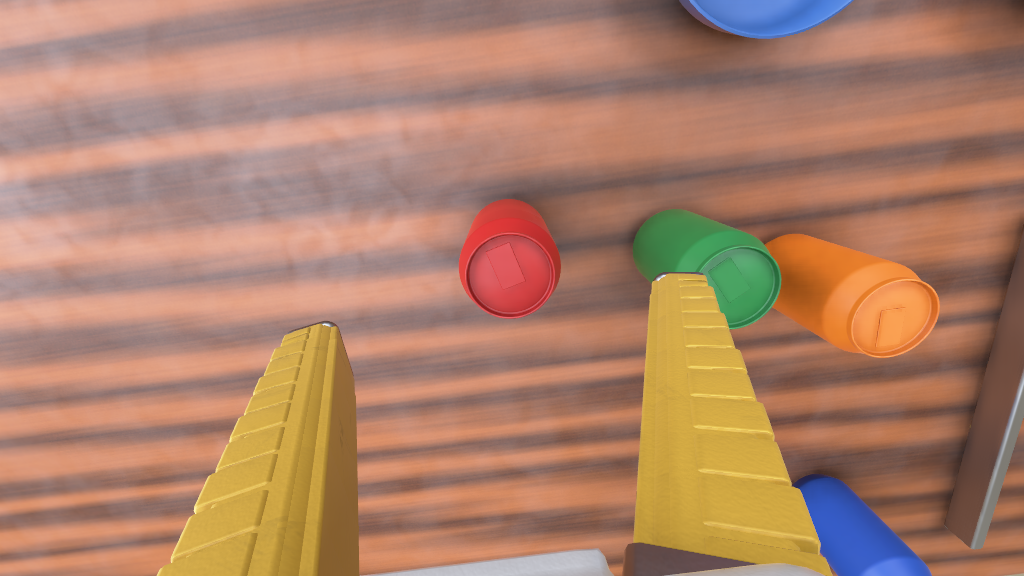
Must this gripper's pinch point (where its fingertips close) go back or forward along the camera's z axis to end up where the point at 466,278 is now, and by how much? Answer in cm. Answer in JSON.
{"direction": "forward", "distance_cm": 6.0}

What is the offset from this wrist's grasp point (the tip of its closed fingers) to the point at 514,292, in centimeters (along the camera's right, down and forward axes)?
(0.7, -1.4, 6.6)

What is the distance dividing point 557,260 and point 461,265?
55mm

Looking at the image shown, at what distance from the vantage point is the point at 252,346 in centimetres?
36.0

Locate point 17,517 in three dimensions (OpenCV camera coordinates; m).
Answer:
(-0.499, 0.231, 0.419)

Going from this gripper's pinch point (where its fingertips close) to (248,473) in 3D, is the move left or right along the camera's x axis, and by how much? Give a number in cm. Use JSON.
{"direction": "left", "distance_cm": 4.7}

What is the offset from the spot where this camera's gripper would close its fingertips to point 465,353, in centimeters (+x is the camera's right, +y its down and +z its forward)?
(-3.5, 4.1, 19.8)

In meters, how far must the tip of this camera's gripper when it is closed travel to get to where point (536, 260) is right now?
0.070

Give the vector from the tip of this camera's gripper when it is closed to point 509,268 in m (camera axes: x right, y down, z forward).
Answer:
(0.004, -0.027, 0.060)

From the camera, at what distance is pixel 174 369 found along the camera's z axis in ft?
1.202

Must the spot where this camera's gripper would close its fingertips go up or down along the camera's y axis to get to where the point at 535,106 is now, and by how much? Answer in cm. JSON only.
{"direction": "up", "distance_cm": 14.7}

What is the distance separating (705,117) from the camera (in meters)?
0.305

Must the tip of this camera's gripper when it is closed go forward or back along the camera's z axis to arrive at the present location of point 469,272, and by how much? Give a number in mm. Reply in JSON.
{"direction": "forward", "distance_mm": 62}

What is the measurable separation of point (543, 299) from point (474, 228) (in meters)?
0.059

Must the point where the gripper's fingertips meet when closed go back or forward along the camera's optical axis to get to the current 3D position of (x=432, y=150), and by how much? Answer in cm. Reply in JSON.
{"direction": "forward", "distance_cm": 14.2}

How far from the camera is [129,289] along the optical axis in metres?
0.341

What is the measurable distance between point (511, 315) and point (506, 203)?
8.9 centimetres

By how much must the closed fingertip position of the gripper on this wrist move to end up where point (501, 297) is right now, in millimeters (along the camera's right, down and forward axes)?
(0, -11, 67)

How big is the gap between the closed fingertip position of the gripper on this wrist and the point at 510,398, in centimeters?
23.1

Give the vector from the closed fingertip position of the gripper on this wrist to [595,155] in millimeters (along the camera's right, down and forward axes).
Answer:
(68, -116, 145)
